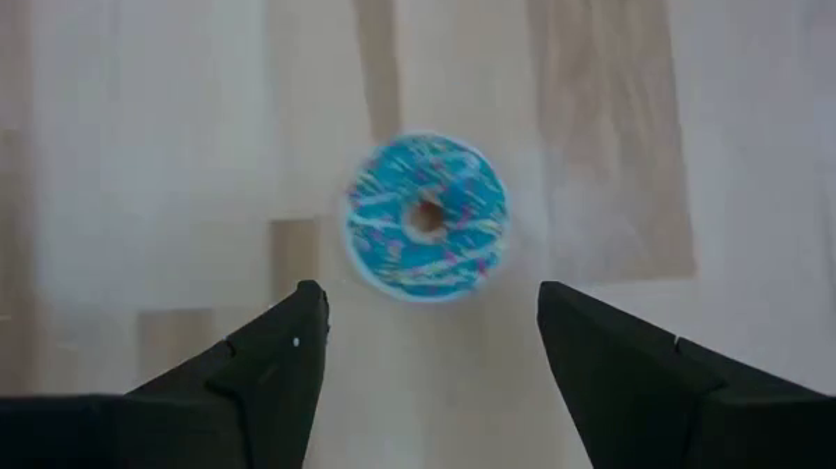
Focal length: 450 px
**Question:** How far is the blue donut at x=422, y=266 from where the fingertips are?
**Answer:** Approximately 17 mm.

